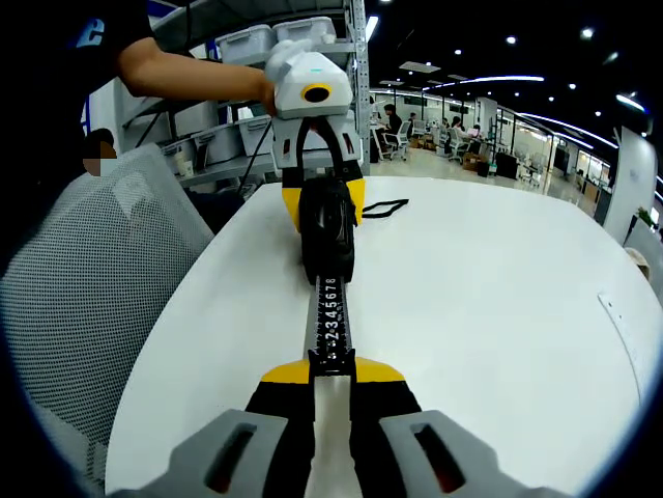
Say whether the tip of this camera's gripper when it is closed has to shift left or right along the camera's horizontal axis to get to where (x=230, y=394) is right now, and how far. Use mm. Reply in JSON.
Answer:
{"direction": "left", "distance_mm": 77}

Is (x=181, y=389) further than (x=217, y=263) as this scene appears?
No

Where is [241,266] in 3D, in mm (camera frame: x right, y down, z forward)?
(-108, 11, 236)

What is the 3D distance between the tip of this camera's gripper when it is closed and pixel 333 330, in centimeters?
1.8

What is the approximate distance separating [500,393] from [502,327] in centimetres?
6.5

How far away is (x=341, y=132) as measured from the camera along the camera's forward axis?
8.30 inches

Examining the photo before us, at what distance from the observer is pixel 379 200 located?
0.371 m

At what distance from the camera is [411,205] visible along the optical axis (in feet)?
1.145

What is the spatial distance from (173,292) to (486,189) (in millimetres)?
679

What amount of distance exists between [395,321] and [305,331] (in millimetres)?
73

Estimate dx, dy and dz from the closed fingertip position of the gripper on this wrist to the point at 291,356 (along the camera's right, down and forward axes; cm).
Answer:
(-3.6, 1.1, 2.0)

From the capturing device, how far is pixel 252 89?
228 mm

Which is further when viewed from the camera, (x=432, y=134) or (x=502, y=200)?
(x=432, y=134)

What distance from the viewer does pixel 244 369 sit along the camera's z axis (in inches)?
5.30

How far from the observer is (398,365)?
13.5 cm

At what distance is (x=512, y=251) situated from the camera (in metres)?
0.234

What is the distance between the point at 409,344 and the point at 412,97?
6751 mm

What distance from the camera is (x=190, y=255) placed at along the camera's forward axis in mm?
272

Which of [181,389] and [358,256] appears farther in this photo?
[358,256]

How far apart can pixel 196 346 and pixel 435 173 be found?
395.1cm

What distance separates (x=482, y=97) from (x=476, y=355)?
22.910 feet

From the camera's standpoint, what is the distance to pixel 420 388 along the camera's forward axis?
11.9cm

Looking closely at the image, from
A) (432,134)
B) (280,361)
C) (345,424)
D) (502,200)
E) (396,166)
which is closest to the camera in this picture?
(345,424)

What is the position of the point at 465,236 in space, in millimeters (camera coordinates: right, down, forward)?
(183, -29, 269)

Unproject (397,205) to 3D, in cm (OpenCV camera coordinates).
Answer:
(9.9, -8.1, 33.6)

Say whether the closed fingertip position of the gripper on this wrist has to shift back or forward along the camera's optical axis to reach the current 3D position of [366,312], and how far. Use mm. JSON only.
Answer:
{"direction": "forward", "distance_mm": 52}

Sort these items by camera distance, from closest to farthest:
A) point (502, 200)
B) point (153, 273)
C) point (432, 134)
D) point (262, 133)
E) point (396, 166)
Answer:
point (153, 273) < point (502, 200) < point (262, 133) < point (396, 166) < point (432, 134)
